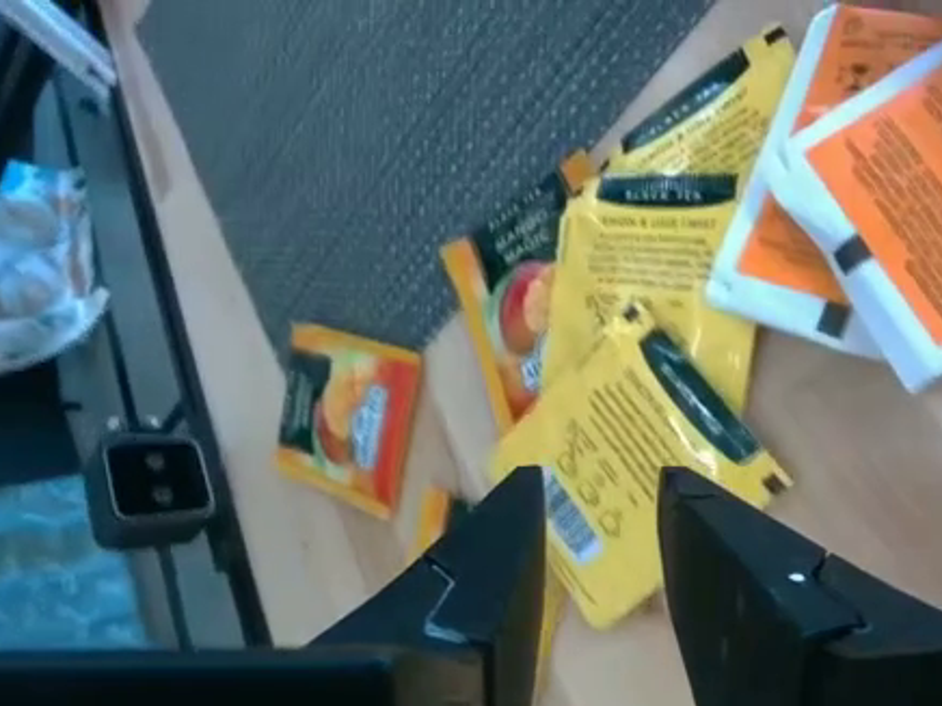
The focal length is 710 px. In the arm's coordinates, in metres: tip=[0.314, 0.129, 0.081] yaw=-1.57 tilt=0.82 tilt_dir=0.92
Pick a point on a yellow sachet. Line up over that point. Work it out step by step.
Yellow sachet: pixel (629, 417)
Where the gripper would land: (819, 488)
Gap right in the image ≈ -0.046 m
Gap up in the image ≈ 0.019 m
Image right, in the arm's axes = (cos(yaw), sin(yaw)) = (cos(-1.57), sin(-1.57)) = (0.001, -1.000)
Image up, in the arm's axes = (-sin(yaw), cos(yaw)) = (1.000, 0.001)
Move = gap right × image right + gap up × image up = -0.046 × (0.001, -1.000) + 0.019 × (1.000, 0.001) = (0.019, 0.046) m
Target = tip + move = (0.314, 0.129) + (0.019, 0.046) = (0.333, 0.175) m
Length of the move = √(0.019² + 0.046²) = 0.050 m
Lined up before moving (within 0.02 m)? 0.050 ≥ 0.02, so no
